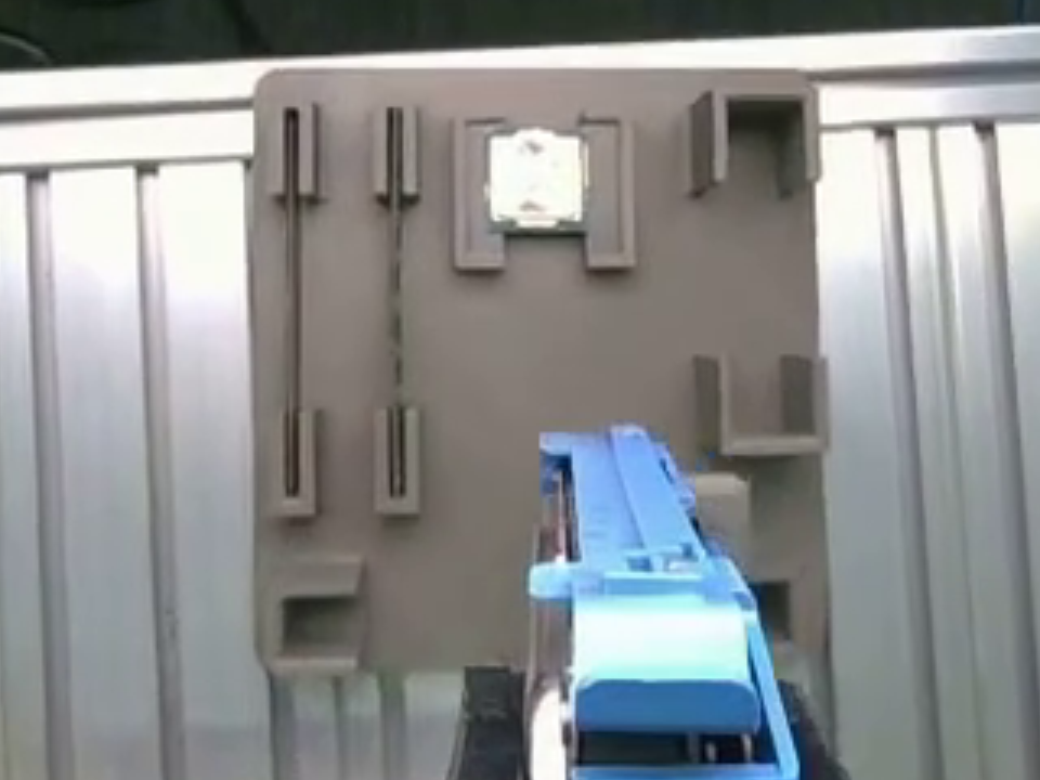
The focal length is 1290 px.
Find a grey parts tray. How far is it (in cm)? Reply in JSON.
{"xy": [498, 258], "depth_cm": 46.0}
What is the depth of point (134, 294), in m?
0.465
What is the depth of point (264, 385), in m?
0.460
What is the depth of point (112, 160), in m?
0.469
